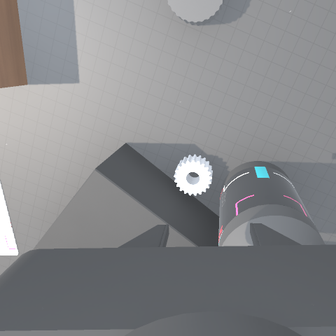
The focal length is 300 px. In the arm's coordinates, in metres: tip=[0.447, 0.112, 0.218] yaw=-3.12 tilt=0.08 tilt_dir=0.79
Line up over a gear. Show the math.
Gear: pixel (189, 180)
Going straight down, the gripper lands at: (216, 152)
Gap right in the picture: about -0.022 m
Gap up in the picture: about -0.023 m
Picture right, in the arm's axes = (cos(yaw), sin(yaw)) = (cos(-3.12), sin(-3.12)) = (-1.000, -0.022)
Picture up, in the arm's axes = (-sin(yaw), cos(yaw)) = (0.022, -1.000)
Move = gap right * picture right + gap up * picture up = -0.022 * (-1.000, -0.022) + (-0.023) * (0.022, -1.000) = (0.021, 0.023) m
Target = tip + move = (0.447, 0.112) + (0.021, 0.023) = (0.468, 0.135) m
Distance to move = sqrt(0.021^2 + 0.023^2) = 0.031 m
Lined up already (within 0.02 m)? 0.031 >= 0.02, so no
